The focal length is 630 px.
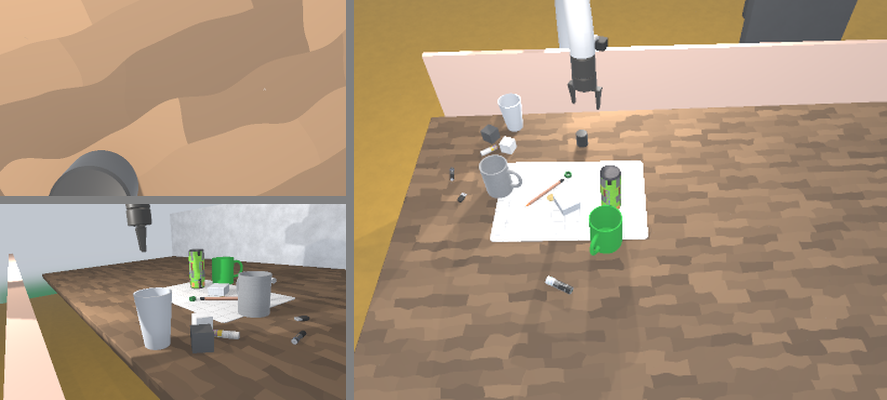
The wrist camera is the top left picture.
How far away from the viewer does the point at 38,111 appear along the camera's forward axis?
0.963 feet

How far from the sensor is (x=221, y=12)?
11.43 inches

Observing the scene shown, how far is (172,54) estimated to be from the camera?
29.2cm

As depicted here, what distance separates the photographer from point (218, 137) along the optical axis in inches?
11.58

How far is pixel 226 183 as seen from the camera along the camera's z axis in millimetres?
296

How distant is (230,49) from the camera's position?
291 mm
